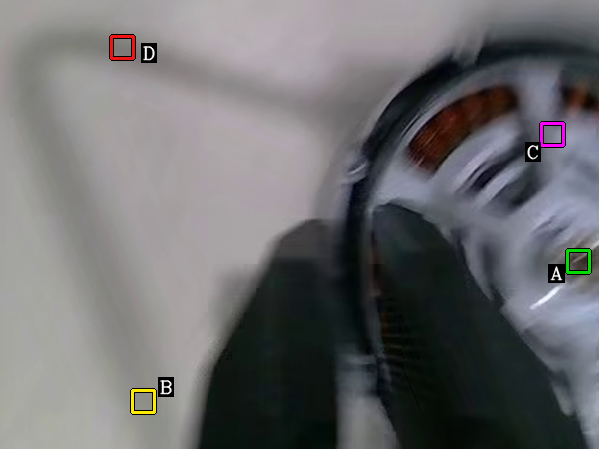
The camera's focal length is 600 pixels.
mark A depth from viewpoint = 4.6 inches
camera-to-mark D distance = 5.4 inches
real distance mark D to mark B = 3.1 inches
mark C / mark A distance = 1.0 inches
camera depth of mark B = 5.1 inches
